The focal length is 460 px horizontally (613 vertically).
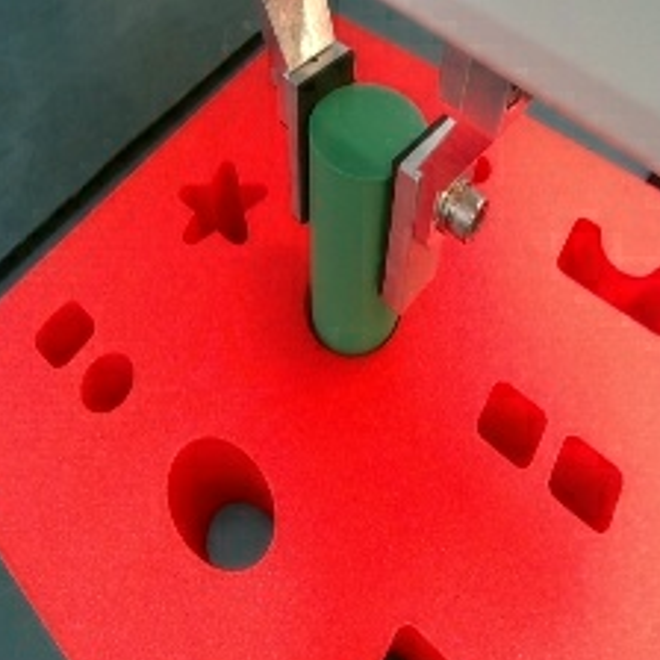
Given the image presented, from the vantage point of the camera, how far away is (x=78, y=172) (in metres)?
0.256

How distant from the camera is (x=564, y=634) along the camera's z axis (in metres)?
0.122

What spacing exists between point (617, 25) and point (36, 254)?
0.881 feet

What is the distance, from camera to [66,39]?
0.250 m

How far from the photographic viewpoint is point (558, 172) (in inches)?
7.67

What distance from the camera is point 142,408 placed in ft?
0.500

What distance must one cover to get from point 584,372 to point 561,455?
0.074 feet

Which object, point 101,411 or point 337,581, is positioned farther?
point 101,411

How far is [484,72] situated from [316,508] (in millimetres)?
98

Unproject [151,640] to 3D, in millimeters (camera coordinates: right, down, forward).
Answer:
(-48, 63, 124)

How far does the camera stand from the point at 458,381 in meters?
0.155

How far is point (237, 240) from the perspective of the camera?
0.216 metres

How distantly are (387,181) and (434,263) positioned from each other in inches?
1.18

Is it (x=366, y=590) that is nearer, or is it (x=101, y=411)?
(x=366, y=590)

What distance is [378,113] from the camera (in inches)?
5.03

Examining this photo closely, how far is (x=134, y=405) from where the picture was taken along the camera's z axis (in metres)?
0.153

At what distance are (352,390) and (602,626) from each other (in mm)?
86

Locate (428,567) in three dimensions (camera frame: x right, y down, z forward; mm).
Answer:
(28, 50, 130)

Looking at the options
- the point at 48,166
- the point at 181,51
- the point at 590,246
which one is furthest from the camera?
the point at 181,51

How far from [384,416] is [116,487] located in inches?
3.36

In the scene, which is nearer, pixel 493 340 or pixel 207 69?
pixel 493 340

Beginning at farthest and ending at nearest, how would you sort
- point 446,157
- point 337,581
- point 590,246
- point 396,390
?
point 590,246 > point 396,390 > point 337,581 > point 446,157

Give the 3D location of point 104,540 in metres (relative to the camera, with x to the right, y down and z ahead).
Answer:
(-0.066, 0.047, 0.135)
